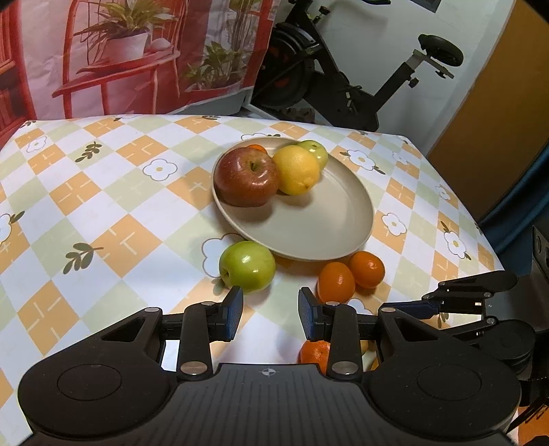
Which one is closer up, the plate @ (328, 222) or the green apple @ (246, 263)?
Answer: The green apple.
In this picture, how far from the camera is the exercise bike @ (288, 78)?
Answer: About 1142 mm.
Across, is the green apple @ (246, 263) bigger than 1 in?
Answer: Yep.
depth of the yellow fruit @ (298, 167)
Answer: About 270 mm.
